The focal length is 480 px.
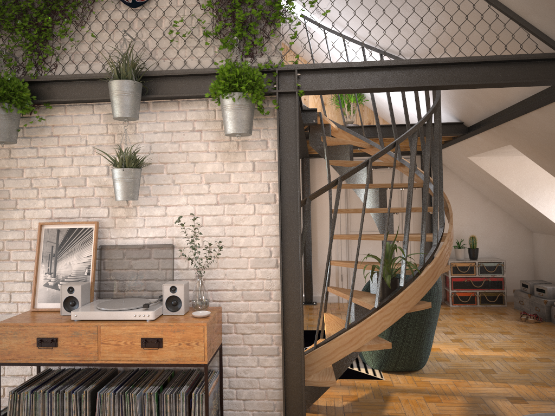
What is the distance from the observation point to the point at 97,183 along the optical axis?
10.7 feet

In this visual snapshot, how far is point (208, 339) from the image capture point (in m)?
2.77

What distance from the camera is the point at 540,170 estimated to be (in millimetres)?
6379

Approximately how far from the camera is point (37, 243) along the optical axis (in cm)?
322

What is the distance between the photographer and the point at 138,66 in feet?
10.3

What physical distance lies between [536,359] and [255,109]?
3.93 m

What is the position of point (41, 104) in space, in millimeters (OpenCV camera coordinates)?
(-1633, -573, 3322)

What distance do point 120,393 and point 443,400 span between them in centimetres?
258

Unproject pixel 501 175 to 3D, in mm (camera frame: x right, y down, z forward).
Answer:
(2988, -158, 6419)

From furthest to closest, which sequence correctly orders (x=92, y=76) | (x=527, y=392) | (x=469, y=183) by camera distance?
1. (x=469, y=183)
2. (x=527, y=392)
3. (x=92, y=76)

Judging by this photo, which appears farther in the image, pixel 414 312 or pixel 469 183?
pixel 469 183

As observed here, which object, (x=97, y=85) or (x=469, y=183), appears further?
(x=469, y=183)

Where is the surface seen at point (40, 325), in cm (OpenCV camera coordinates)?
(-138, 80, 281)

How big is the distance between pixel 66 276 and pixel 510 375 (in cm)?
393

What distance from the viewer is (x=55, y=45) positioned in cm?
333

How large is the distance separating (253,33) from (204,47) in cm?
36

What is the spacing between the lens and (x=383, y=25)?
4585 millimetres

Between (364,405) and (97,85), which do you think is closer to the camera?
(97,85)

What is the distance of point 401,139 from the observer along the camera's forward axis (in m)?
3.46

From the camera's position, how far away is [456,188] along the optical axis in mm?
7686

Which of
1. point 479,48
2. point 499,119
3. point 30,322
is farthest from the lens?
point 499,119

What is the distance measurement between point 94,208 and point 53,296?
24.5 inches

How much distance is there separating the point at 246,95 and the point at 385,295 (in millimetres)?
1771
